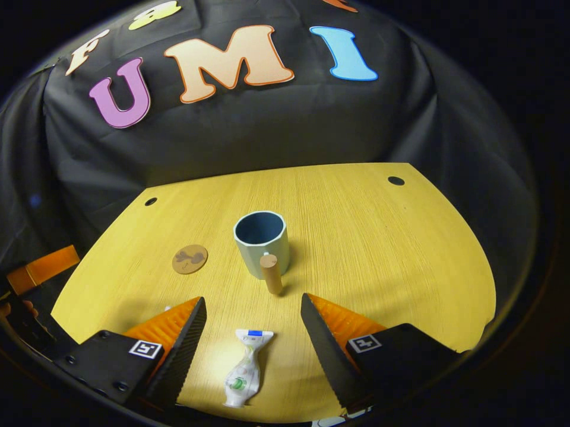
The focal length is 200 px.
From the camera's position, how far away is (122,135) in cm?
48.0

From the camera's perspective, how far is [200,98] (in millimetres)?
471

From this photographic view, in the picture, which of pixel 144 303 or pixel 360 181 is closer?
pixel 144 303

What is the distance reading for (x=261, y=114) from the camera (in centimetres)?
54.0

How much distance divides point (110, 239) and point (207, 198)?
386mm

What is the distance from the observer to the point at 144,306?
0.248 metres

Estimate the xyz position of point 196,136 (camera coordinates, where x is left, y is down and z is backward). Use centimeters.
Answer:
(29.6, -31.5, -56.8)

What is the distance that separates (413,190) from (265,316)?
527 mm

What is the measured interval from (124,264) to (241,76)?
713 mm

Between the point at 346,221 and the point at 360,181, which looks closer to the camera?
the point at 346,221

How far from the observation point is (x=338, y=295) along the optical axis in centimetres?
26.7

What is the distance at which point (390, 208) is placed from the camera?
1.380ft

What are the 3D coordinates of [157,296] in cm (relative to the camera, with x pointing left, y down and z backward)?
(23.8, 18.3, -27.3)

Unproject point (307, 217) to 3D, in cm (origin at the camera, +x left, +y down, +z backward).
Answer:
(-5.3, 1.1, -43.6)

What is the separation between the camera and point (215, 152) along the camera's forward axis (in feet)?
2.042

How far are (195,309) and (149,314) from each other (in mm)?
258

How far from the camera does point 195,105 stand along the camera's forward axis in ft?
1.604

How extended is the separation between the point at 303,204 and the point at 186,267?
0.324 meters

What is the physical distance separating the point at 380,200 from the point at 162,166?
775 millimetres

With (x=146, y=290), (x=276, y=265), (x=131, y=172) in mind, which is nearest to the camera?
(x=276, y=265)

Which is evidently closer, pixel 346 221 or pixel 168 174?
pixel 346 221

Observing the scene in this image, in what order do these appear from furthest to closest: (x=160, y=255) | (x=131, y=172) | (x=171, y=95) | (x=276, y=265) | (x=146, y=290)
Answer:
(x=131, y=172) > (x=171, y=95) > (x=160, y=255) > (x=146, y=290) > (x=276, y=265)

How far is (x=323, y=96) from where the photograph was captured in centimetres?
49.6
